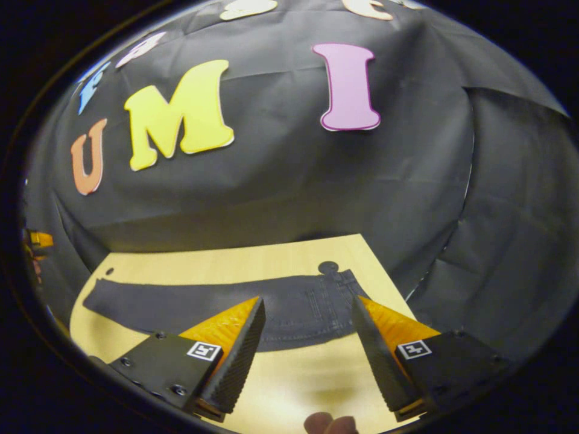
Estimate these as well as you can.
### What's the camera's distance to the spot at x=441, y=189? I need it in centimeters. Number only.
52.0

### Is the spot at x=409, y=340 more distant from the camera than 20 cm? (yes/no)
no

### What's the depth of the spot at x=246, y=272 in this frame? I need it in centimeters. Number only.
47.8

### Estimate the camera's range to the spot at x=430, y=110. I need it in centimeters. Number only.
39.1

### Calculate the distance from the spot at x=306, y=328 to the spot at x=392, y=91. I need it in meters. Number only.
0.700

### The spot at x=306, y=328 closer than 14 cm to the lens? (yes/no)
no

